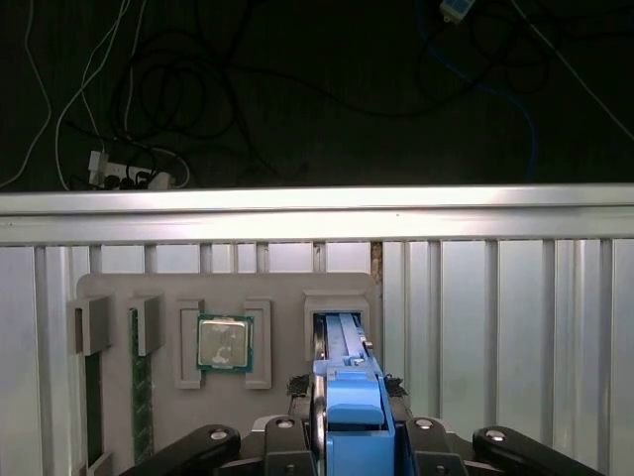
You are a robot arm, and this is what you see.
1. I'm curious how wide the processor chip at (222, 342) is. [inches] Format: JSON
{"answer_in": 1.4}
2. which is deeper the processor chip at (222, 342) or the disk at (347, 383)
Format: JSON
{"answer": "processor chip"}
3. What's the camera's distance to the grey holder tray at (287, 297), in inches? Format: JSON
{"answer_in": 10.4}
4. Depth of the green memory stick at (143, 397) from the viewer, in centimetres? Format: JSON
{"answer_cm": 25.6}
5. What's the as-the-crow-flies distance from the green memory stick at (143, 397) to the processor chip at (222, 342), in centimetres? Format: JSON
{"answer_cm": 6.5}
